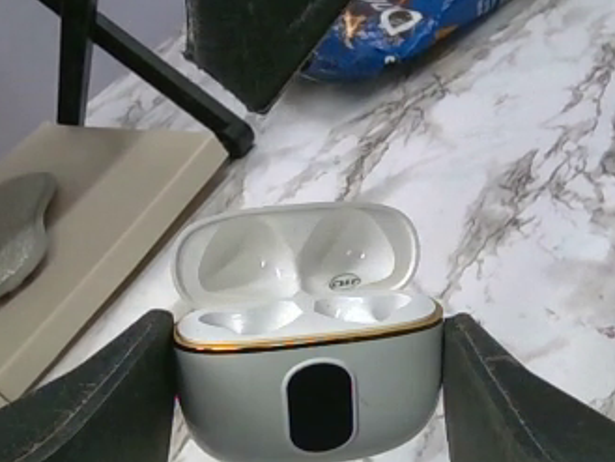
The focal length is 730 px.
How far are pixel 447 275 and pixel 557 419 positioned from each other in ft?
1.060

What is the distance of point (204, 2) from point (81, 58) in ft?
1.779

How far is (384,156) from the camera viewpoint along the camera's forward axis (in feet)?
1.689

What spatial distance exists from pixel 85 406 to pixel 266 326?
0.045 metres

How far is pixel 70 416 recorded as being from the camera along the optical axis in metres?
0.094

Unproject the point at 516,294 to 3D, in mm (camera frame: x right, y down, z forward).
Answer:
(110, 34, 381)

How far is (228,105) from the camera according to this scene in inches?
25.87

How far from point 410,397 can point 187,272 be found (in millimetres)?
52

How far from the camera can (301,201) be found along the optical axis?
512mm

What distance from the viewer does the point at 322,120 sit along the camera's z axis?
58.1 cm

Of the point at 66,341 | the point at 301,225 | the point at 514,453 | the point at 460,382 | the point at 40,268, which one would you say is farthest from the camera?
the point at 40,268

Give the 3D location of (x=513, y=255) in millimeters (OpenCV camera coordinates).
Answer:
(114, 14, 402)

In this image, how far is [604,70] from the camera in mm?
496

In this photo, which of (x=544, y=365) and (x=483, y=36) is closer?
(x=544, y=365)

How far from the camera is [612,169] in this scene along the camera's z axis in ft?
1.386

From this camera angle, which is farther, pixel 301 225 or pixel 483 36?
pixel 483 36

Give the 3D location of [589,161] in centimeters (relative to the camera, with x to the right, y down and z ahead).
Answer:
(17.1, -4.2, 43.5)

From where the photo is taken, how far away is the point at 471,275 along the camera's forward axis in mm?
402

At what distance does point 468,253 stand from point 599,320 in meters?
0.088

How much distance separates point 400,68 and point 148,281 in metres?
0.265

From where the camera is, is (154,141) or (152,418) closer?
(152,418)

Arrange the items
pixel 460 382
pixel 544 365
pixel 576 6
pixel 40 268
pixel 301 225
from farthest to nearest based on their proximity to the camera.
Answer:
pixel 576 6, pixel 40 268, pixel 544 365, pixel 301 225, pixel 460 382

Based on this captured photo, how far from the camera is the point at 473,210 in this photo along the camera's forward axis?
0.440m
